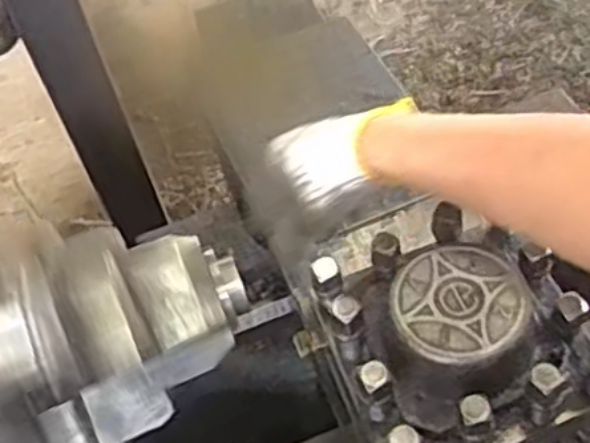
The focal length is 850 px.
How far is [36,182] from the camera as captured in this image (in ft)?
6.728

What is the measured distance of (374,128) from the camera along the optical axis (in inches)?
20.55

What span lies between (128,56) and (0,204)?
0.670 metres

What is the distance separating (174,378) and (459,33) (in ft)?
5.592

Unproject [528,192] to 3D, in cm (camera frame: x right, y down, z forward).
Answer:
(12.7, -1.6, 45.2)

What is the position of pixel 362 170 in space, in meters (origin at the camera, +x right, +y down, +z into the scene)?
(0.042, -0.032, 0.528)

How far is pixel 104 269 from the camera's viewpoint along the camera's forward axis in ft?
1.875

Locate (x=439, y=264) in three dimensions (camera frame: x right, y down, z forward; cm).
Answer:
(8.8, 2.6, 51.2)

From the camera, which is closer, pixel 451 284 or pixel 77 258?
pixel 451 284

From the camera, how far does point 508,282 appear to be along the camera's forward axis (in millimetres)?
498

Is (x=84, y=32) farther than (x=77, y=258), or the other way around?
(x=84, y=32)

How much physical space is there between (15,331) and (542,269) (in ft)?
1.066

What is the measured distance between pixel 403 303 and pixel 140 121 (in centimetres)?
181.9

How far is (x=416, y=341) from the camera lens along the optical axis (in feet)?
1.579

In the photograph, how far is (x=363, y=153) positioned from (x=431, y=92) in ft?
5.003

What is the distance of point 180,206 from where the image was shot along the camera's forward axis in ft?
6.411

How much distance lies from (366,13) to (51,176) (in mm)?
914

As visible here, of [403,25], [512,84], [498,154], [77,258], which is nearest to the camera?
[498,154]

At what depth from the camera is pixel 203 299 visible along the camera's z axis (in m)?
0.595

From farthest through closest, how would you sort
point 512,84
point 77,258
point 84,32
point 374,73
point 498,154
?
point 512,84 → point 84,32 → point 374,73 → point 77,258 → point 498,154

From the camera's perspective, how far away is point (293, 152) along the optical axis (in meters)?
0.559

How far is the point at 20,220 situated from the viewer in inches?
79.02
